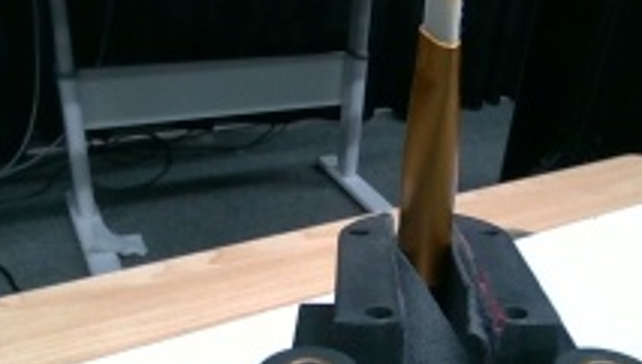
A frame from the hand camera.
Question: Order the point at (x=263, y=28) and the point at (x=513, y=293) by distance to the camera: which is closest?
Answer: the point at (x=513, y=293)

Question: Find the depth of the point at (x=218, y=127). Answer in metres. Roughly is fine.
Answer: about 2.3 m

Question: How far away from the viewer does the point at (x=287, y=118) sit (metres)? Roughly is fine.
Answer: about 2.3 m

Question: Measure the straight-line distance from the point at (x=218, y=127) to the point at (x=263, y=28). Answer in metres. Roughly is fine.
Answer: about 0.6 m

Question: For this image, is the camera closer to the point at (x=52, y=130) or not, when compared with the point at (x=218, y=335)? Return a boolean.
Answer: false

